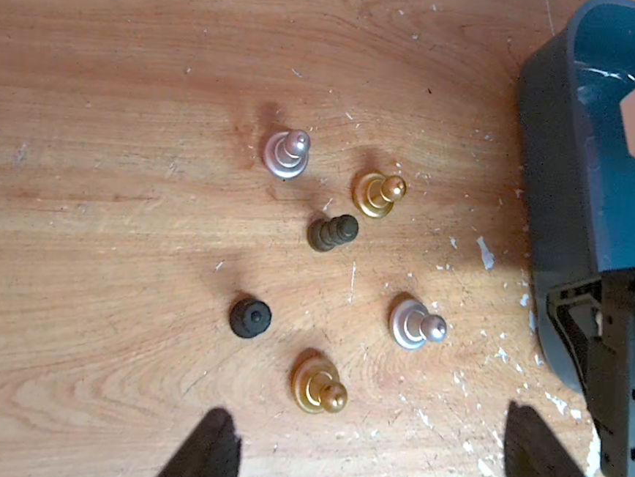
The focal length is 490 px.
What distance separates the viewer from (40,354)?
0.242 m

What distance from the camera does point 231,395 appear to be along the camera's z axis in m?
0.265

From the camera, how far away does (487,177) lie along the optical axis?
0.319 metres

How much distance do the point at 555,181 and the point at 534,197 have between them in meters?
0.024

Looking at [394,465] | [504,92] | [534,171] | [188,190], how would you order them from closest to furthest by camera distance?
[188,190] → [394,465] → [534,171] → [504,92]

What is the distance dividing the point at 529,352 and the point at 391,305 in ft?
0.330

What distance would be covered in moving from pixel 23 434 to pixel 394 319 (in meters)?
0.178

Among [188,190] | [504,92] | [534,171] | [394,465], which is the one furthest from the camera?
[504,92]

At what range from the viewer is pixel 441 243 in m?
0.306

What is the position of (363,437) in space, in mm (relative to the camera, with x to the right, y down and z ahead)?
(27, 97, 284)

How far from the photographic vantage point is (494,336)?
0.312 meters

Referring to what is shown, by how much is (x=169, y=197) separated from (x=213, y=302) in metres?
0.055

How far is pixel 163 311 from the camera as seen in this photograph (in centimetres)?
25.8

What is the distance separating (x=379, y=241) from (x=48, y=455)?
18.1 centimetres

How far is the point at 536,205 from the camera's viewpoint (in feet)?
1.006

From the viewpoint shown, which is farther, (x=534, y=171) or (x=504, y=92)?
(x=504, y=92)

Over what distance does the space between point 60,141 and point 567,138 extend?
273 mm

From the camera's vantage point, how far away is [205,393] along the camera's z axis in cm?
26.2

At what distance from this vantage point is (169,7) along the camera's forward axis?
265 millimetres

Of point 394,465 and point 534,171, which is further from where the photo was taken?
point 534,171

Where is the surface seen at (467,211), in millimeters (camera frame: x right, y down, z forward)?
(98, -17, 313)

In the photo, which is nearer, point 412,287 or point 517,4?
point 412,287

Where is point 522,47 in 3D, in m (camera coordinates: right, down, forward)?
(0.152, -0.131, 0.335)
